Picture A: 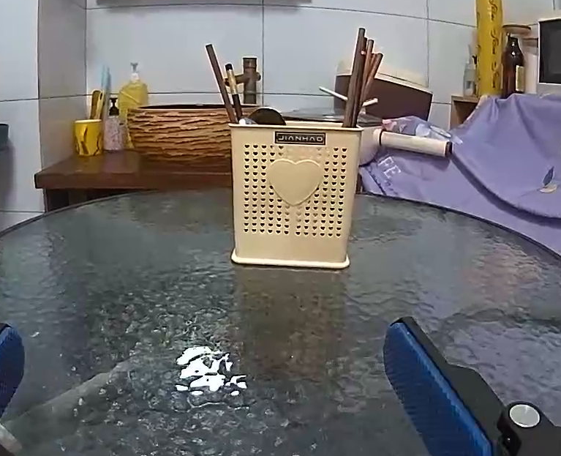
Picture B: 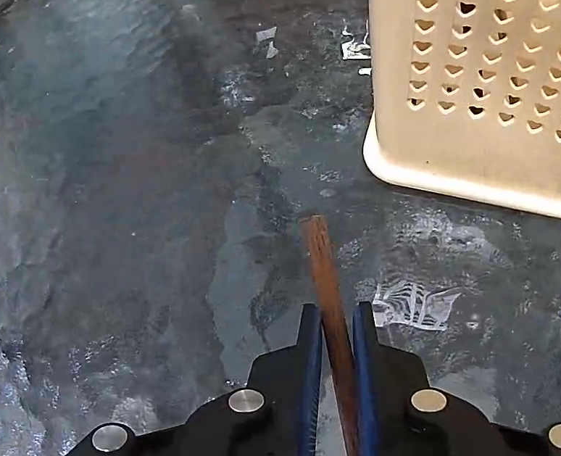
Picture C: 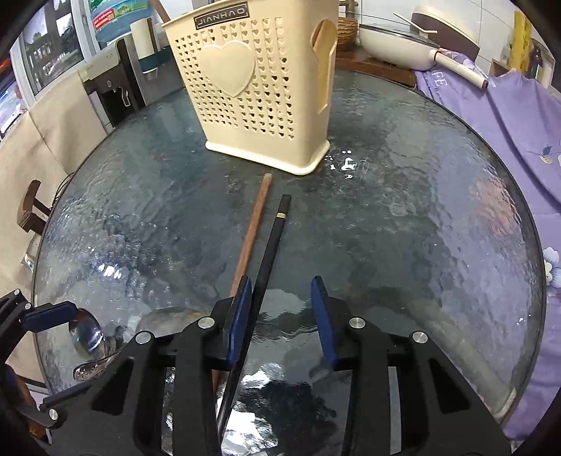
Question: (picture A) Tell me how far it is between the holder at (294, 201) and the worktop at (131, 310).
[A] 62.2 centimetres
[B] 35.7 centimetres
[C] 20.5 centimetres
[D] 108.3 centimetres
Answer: [C] 20.5 centimetres

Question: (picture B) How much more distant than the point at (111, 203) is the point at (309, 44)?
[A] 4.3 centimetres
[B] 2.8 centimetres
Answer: [B] 2.8 centimetres

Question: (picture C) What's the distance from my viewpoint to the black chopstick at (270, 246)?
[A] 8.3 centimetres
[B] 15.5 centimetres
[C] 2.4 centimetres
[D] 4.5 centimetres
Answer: [B] 15.5 centimetres

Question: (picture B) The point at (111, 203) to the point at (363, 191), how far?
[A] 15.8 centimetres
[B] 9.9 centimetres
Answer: [B] 9.9 centimetres

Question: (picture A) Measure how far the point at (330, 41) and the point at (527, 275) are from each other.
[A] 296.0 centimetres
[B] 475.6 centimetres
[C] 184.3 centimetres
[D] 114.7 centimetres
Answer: [D] 114.7 centimetres

